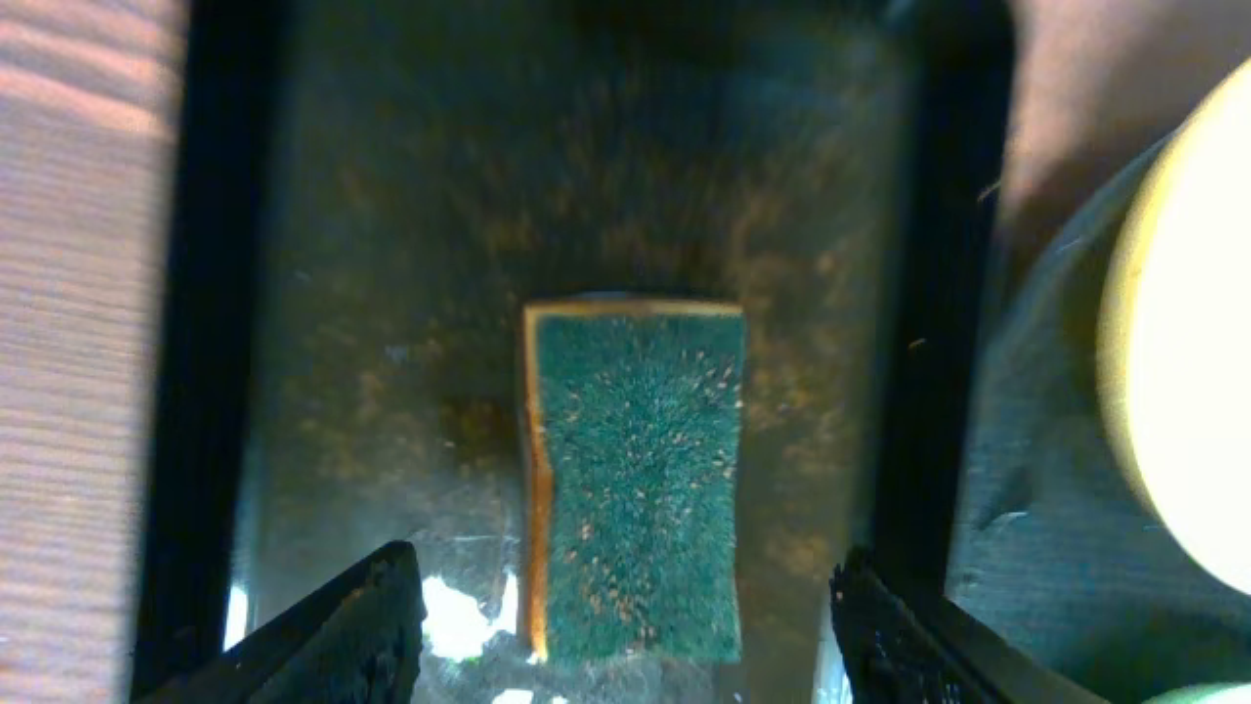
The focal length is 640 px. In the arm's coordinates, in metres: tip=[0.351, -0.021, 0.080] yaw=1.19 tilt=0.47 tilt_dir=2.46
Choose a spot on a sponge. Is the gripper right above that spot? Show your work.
Sponge: at (640, 480)
Spot straight below the gripper: (591, 492)
Gap right in the picture ≈ 0.012 m
Gap up in the picture ≈ 0.004 m
Picture right, in the arm's axes = (cos(yaw), sin(yaw)) = (cos(1.19), sin(1.19)) = (0.372, 0.928)
Picture up, in the arm's axes = (-sin(yaw), cos(yaw)) = (-0.928, 0.372)
Move = gap right × picture right + gap up × picture up = 0.012 × (0.372, 0.928) + 0.004 × (-0.928, 0.372) = (0.001, 0.013) m
Target = tip + move = (0.351, -0.021) + (0.001, 0.013) = (0.352, -0.008) m
Length of the move = √(0.001² + 0.013²) = 0.013 m
Lined up (within 0.02 m)? 0.013 < 0.02, so yes
